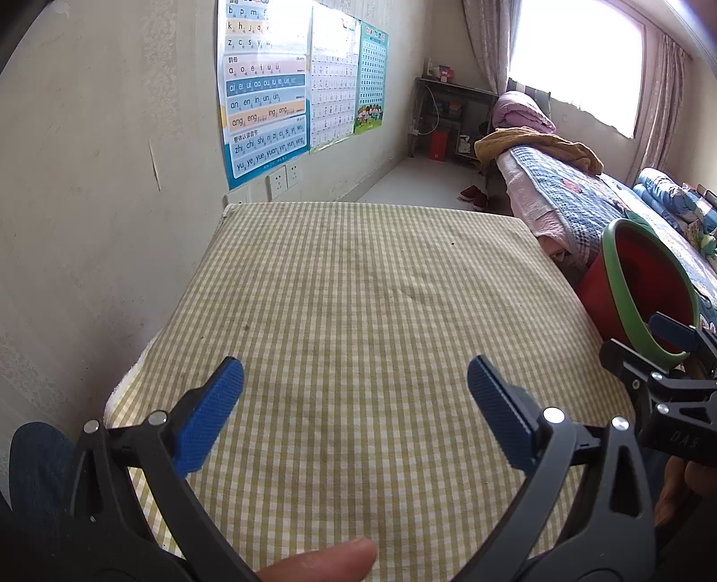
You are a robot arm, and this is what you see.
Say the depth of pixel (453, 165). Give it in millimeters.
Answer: 2159
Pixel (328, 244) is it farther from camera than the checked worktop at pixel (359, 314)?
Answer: yes
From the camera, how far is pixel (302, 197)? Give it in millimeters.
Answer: 986
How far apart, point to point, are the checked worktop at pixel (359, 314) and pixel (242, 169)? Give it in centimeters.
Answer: 58.3
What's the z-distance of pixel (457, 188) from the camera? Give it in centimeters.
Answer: 174.4
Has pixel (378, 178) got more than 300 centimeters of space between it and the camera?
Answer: no
